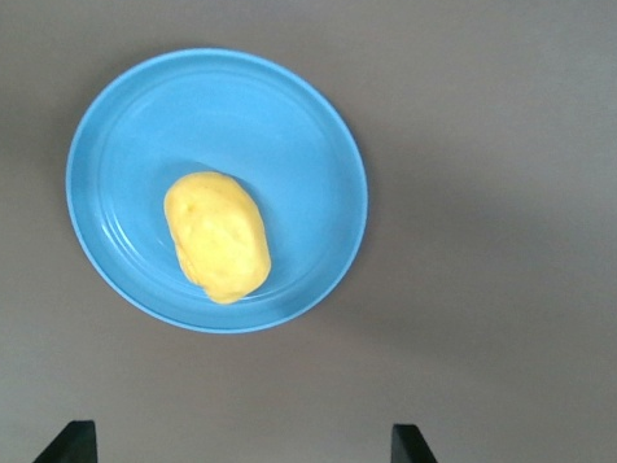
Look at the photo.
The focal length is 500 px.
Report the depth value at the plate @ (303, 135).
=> approx. 325 mm
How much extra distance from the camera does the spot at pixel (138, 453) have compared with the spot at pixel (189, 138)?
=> approx. 114 mm
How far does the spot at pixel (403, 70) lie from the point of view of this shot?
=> approx. 320 mm
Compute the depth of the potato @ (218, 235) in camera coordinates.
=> approx. 309 mm
